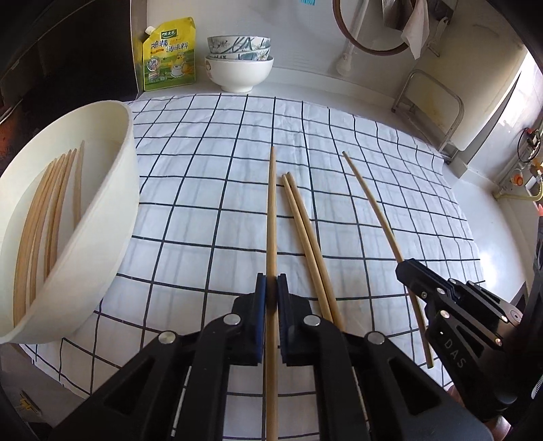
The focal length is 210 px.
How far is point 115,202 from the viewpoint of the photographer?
110 millimetres

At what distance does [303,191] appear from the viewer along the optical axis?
0.722ft

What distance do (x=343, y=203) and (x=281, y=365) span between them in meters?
0.174

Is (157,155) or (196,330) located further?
(157,155)

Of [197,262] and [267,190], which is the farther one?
[267,190]

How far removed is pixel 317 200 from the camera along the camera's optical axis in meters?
0.217

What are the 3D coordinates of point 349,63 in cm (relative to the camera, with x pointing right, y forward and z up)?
(18.7, 35.8, 39.7)

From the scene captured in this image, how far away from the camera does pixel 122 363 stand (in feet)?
0.337

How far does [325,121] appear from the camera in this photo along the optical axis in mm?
308

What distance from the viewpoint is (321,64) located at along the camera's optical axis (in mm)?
379

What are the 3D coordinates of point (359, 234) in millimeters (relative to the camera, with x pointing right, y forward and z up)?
(91, 201, -7)

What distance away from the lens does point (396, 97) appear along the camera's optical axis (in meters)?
0.432

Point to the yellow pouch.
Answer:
(170, 54)

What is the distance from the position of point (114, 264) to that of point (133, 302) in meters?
0.034

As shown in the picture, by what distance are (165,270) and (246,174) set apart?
0.428 ft

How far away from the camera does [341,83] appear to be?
16.35 inches

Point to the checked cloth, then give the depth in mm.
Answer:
(210, 176), 213 mm

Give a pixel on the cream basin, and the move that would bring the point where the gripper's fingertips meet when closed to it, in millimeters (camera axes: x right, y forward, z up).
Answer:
(102, 217), offset (-103, -35, 41)

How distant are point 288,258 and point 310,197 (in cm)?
7.6

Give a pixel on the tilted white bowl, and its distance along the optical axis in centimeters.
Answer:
(112, 204), 10.6 centimeters

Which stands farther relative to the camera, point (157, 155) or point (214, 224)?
point (157, 155)

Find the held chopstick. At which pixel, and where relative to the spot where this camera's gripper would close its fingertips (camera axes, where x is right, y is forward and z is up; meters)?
(272,217), offset (0.001, 0.040, 0.043)
